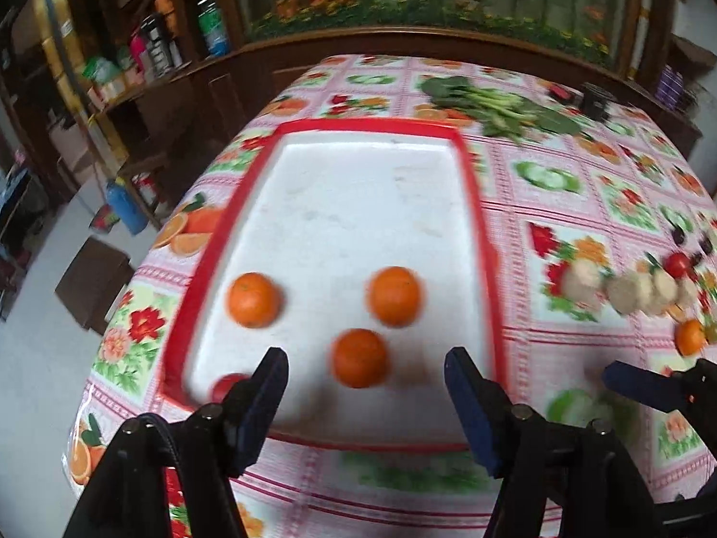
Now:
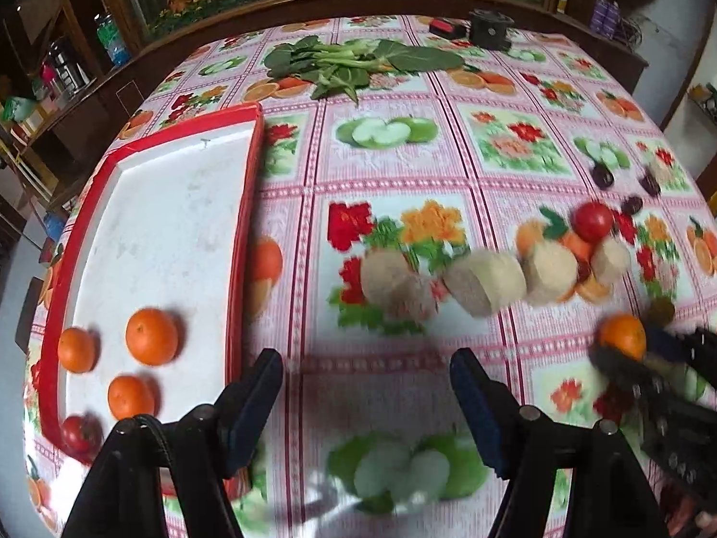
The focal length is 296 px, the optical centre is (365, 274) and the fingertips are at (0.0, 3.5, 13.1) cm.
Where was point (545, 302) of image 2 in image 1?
[653, 313]
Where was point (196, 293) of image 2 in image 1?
[427, 269]
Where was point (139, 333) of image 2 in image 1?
[396, 291]
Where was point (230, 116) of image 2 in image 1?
[424, 128]
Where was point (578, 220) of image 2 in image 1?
[668, 264]
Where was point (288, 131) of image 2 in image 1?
[471, 157]
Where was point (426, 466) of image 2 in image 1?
[602, 412]
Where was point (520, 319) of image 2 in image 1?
[642, 322]
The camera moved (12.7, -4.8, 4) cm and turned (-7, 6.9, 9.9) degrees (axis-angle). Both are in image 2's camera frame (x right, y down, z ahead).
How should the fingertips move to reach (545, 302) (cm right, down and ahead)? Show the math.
Same point in image 1: (653, 313)
Lens distortion: too large to triangulate
Depth by eye ≈ 14.9 cm
Right of the camera ≈ 10.5 cm
Down from the camera ≈ 1.6 cm
Offset = (right, down, depth) − fingertips = (10.5, 1.6, 14.9) − (0.0, 3.5, 13.1) = (10.5, -1.9, 1.8) cm
Between the fingers? no
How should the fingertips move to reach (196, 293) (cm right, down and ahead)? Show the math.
Same point in image 1: (427, 269)
Lens distortion: too large to triangulate
Depth by eye ≈ 17.2 cm
Right of the camera ≈ -11.1 cm
Down from the camera ≈ 1.2 cm
Offset = (right, down, depth) − fingertips = (-11.1, 1.2, 17.2) − (0.0, 3.5, 13.1) = (-11.1, -2.3, 4.1) cm
Between the fingers? no
